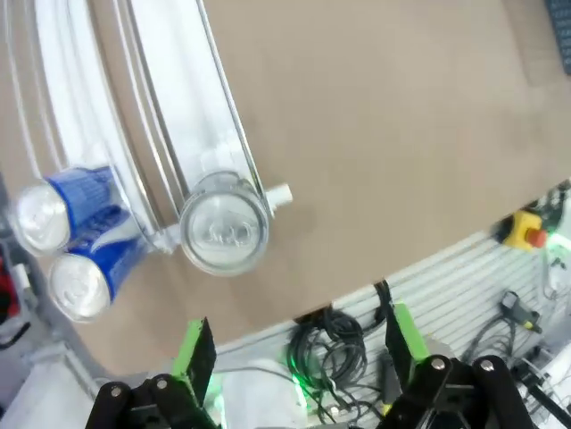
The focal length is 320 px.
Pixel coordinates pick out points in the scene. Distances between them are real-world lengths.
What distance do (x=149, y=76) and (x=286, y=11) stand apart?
159 mm

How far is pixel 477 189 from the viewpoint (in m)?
0.39

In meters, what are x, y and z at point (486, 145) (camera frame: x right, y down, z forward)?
(0.268, -0.118, 0.379)

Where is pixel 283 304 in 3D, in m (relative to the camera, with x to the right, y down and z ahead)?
(-0.010, 0.088, 0.381)

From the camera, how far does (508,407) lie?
0.07 metres

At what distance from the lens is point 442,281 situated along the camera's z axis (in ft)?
1.94

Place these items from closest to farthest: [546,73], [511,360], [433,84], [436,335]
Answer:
[433,84] < [546,73] < [436,335] < [511,360]

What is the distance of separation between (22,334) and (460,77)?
6.552 ft

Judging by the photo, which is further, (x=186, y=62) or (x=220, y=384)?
(x=220, y=384)

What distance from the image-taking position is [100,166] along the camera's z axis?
0.950 ft

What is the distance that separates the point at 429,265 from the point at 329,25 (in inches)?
17.93

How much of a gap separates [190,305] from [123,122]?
0.711 feet

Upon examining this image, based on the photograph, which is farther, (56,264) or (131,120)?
(131,120)

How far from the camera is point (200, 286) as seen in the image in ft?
1.16

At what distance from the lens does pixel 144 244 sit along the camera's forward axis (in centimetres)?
30.3

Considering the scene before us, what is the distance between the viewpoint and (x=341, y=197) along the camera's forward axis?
35.8 centimetres

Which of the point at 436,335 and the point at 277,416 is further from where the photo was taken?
the point at 436,335

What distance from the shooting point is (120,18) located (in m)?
0.25

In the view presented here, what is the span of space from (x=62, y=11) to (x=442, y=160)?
19.43 inches

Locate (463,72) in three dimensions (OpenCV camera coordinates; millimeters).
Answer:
(223, -206, 344)

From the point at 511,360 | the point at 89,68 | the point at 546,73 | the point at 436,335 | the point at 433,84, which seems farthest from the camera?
the point at 511,360

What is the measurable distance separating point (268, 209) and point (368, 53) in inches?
8.26

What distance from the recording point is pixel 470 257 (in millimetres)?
591
